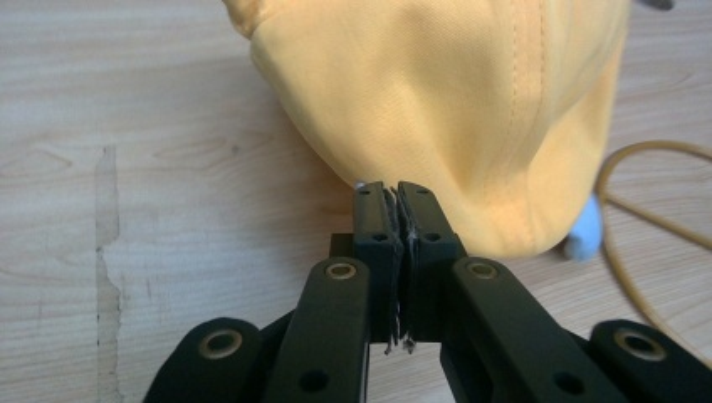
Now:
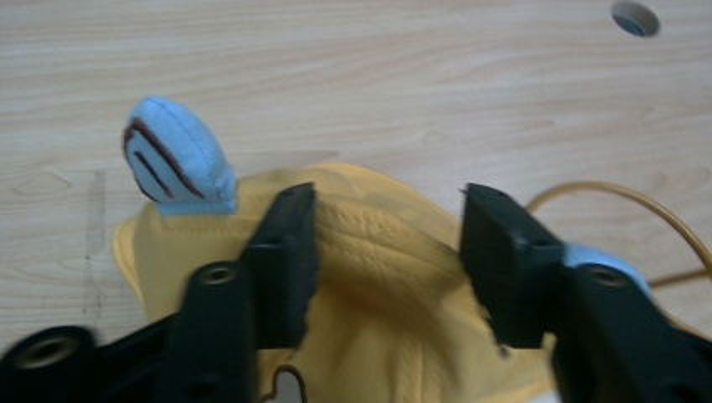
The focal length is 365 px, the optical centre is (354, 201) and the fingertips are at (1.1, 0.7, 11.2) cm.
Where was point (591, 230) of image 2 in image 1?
[672, 190]
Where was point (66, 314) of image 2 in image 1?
[73, 324]
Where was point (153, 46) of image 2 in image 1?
[163, 14]
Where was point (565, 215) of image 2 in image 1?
[641, 176]
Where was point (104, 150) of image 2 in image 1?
[113, 123]
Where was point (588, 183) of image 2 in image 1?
[656, 143]
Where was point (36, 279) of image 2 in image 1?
[29, 281]
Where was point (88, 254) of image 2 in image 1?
[99, 245]
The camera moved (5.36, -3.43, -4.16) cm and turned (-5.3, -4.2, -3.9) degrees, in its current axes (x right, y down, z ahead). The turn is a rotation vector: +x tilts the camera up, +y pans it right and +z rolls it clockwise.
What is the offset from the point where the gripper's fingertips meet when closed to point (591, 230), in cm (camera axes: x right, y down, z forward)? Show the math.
Match in image 1: (672, 190)
Lens distortion: small
Corrected for the turn = (672, 190) rotated by (5.3, 4.2, 3.9) degrees = (725, 178)
Parallax in x = 725 - 591 = 134 px
Pixels from centre = 725 - 354 = 371 px
Depth = (focal length * move right - pixels from centre * move ahead) / parallax = (365 * 5.36 - 371 * (-4.16)) / 134 = (1956.4 - (-1543.36)) / 134 = 3499.76 / 134 = 26.1 cm
Right of the camera ~ 17.2 cm
Down from the camera ~ 2.2 cm
Offset = (right, down, depth) - fingertips = (17.2, 2.2, 26.1) - (1.1, 0.7, 11.2) = (16.1, 1.5, 14.9) cm
Between the fingers? no
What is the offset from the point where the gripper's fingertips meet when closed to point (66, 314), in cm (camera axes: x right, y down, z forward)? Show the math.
Match in image 1: (73, 324)
Lens distortion: small
Corrected for the turn = (73, 324) rotated by (5.3, 4.2, 3.9) degrees = (113, 265)
Parallax in y = 265 - 314 = -49 px
Pixels from centre = 265 - 201 = 64 px
Depth = (focal length * move down - pixels from centre * move ahead) / parallax = (365 * (-3.43) - 64 * (-4.16)) / (-49) = (-1251.95 - (-266.24)) / (-49) = -985.71 / (-49) = 20.1 cm
Right of the camera ~ -16.1 cm
Down from the camera ~ 6.4 cm
Offset = (right, down, depth) - fingertips = (-16.1, 6.4, 20.1) - (1.1, 0.7, 11.2) = (-17.2, 5.7, 8.9) cm
Between the fingers? no
